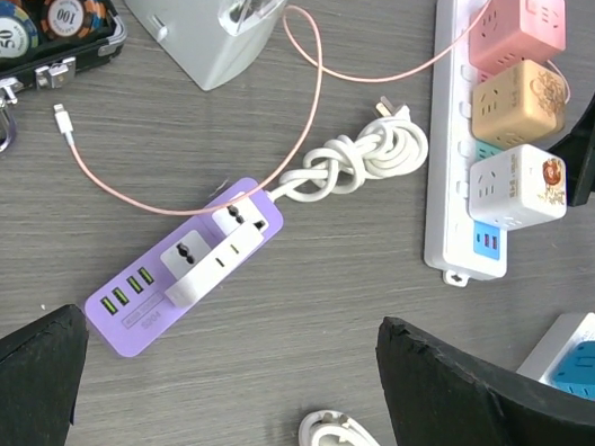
Question: Would sliding the white plug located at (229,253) a little leftward in the image bring it nearer to the white adapter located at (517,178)?
Answer: No

Question: Suppose the frame were flipped horizontally; would the purple power strip then be rightward of the white adapter?
Answer: Yes

Question: If the screen darkens row by row starting at the top, which of the white adapter or the purple power strip goes dark first?
Answer: The white adapter

Question: If a push sent the purple power strip sliding away from the white plug, which direction would it head from the camera's viewpoint, right or left?
Answer: Left

